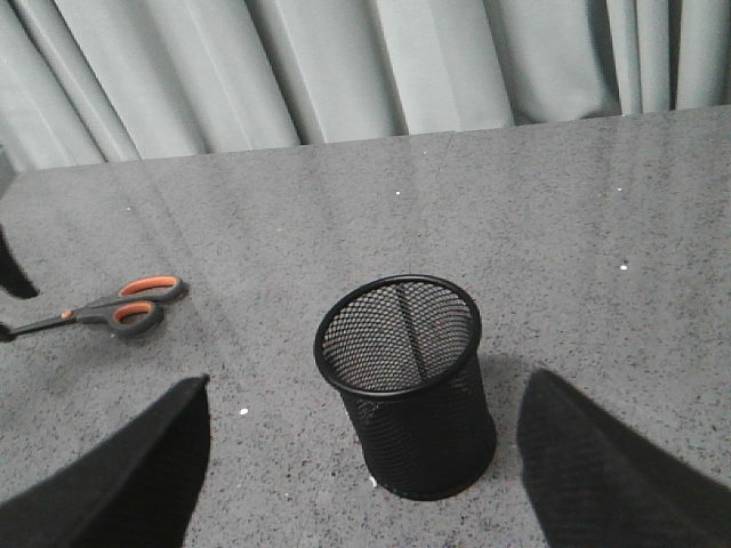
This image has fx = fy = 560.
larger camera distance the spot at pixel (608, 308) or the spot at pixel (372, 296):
The spot at pixel (608, 308)
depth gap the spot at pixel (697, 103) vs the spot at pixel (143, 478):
20.9 in
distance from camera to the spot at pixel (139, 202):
29.3 in
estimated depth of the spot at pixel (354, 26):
25.6 in
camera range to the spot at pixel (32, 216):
31.4 in
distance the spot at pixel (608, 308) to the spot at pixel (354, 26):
17.2 in
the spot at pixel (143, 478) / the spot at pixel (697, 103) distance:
27.1 in
